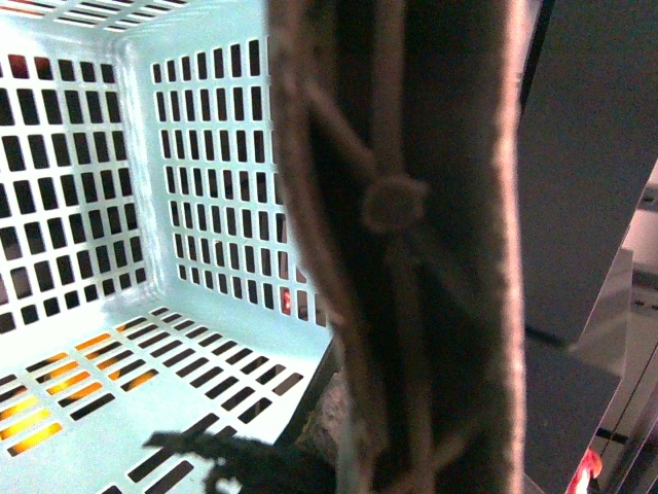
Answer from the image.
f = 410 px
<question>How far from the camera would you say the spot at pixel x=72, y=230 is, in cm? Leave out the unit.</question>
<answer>28.6</answer>
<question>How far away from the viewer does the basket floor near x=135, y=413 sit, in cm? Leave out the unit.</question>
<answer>23.9</answer>
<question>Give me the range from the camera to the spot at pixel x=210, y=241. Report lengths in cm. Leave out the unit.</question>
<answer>31.4</answer>
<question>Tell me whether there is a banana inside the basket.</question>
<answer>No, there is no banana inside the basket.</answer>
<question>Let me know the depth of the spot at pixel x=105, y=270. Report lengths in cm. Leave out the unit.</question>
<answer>31.2</answer>
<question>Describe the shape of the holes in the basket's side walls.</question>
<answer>The holes in the side walls are roughly rectangular.</answer>
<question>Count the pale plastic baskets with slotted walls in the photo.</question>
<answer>There is one pale plastic basket with slotted walls.</answer>
